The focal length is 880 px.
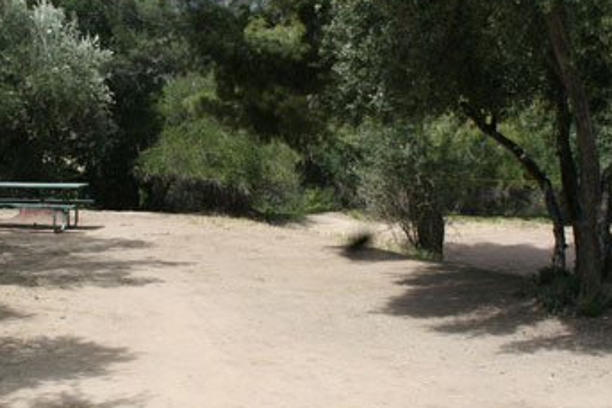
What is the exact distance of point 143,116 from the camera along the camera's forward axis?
26.8m

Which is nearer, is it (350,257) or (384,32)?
(384,32)

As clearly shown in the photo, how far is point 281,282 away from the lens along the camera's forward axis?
11.8 metres

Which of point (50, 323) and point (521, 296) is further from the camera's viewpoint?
point (521, 296)

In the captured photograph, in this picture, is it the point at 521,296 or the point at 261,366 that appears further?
the point at 521,296

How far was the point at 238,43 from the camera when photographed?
1351cm

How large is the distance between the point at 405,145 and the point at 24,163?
11818mm

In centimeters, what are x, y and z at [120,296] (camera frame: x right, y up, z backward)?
(-215, -108, -1007)

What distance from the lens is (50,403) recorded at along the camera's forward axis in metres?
6.09

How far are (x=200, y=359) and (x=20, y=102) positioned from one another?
14767 millimetres

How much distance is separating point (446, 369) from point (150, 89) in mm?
21621

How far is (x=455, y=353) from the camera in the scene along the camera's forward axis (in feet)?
27.6

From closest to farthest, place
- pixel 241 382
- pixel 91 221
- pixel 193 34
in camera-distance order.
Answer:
pixel 241 382, pixel 193 34, pixel 91 221

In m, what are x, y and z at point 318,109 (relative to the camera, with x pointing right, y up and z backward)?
(0.17, 1.43, -13.66)

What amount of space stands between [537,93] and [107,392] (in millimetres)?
6858

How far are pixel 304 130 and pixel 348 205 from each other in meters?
12.0

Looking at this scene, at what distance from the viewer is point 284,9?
1179 centimetres

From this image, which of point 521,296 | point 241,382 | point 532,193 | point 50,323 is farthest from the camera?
point 532,193

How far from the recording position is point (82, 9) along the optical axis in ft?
98.9

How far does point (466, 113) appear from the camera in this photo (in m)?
11.0

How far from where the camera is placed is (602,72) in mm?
10506

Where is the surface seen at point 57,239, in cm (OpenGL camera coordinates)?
(-418, -60, -1453)

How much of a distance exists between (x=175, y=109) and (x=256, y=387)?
648 inches
